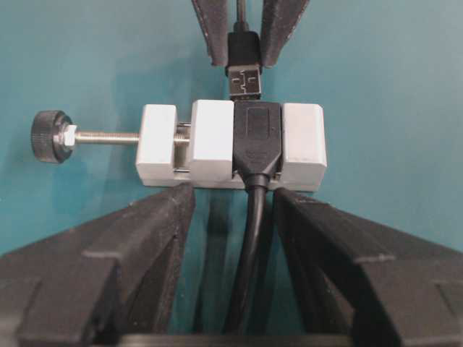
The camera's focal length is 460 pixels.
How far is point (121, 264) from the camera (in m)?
0.08
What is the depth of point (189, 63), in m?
0.20
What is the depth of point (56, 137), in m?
0.15
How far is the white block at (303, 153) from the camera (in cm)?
15.5
